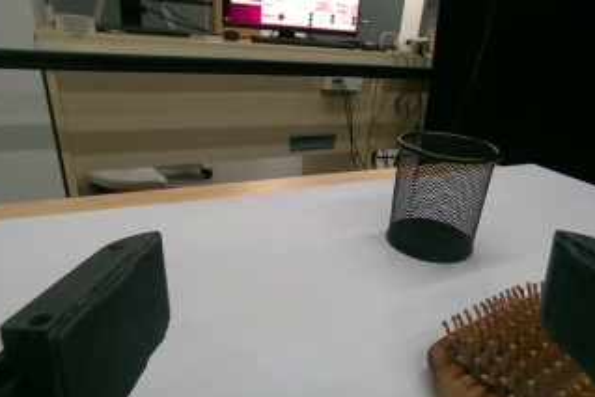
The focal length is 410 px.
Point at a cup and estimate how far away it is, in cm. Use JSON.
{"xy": [441, 196], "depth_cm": 33.9}
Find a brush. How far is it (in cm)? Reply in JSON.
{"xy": [513, 373], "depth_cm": 20.8}
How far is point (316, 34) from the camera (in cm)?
181.1
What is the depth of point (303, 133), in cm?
164.5
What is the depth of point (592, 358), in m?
0.078
